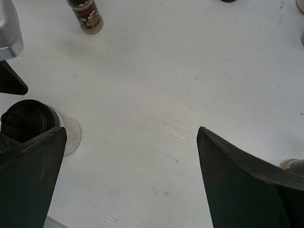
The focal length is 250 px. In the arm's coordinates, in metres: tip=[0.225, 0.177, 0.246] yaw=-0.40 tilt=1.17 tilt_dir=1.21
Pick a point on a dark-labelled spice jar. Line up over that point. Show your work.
Dark-labelled spice jar: at (82, 2)
Going straight down, the gripper lands at: (150, 160)
Offset right in the image ≈ -0.091 m
Offset up in the image ≈ 0.212 m
Image right, in the arm's axes = (cos(yaw), sin(yaw)) = (cos(-0.40), sin(-0.40)) = (0.921, -0.389)
Image up, in the arm's axes = (-sin(yaw), cos(yaw)) = (0.389, 0.921)
Move = offset right × image right + offset up × image up = -0.091 × (0.921, -0.389) + 0.212 × (0.389, 0.921) = (-0.001, 0.231) m
New position = tip + move = (0.225, 0.177) + (-0.001, 0.231) = (0.224, 0.408) m
Length of the move = √((-0.001)² + 0.231²) = 0.231 m
Already lined up (within 0.02 m)? 0.231 ≥ 0.02, so no
